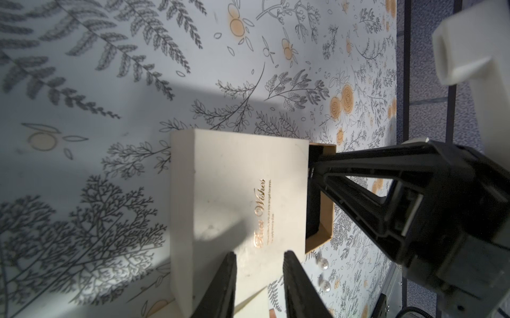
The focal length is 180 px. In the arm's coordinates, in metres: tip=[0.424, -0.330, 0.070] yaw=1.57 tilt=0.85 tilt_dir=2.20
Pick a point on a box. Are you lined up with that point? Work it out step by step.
Box: at (239, 176)
Spot straight below the gripper: (245, 252)
Error right in the image ≈ -0.005 m
Error up in the image ≈ 0.041 m
Image right, in the arm's axes = (cos(yaw), sin(yaw)) = (cos(1.57), sin(1.57)) = (0.001, 1.000)
Image up, in the arm's axes = (-sin(yaw), cos(yaw)) = (-1.000, 0.001)
Move = error right * image right + error up * image up = -0.005 * (0.001, 1.000) + 0.041 * (-1.000, 0.001) = (-0.041, -0.005) m
Target = tip + move = (0.424, -0.330) + (-0.041, -0.005) = (0.383, -0.335) m
Distance to move = sqrt((-0.041)^2 + (-0.005)^2) = 0.041 m
Lined up (within 0.02 m)? 0.041 >= 0.02, so no
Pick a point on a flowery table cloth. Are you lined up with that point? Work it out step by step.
Flowery table cloth: at (117, 72)
Spot straight below the gripper: (245, 252)
Error right in the image ≈ -0.054 m
Error up in the image ≈ 0.090 m
Image right, in the arm's axes = (cos(yaw), sin(yaw)) = (cos(1.57), sin(1.57)) = (0.001, 1.000)
Image up, in the arm's axes = (-sin(yaw), cos(yaw)) = (-1.000, 0.001)
Move = error right * image right + error up * image up = -0.054 * (0.001, 1.000) + 0.090 * (-1.000, 0.001) = (-0.090, -0.054) m
Target = tip + move = (0.424, -0.330) + (-0.090, -0.054) = (0.334, -0.384) m
Distance to move = sqrt((-0.090)^2 + (-0.054)^2) = 0.105 m
Lined up (within 0.02 m)? 0.105 >= 0.02, so no
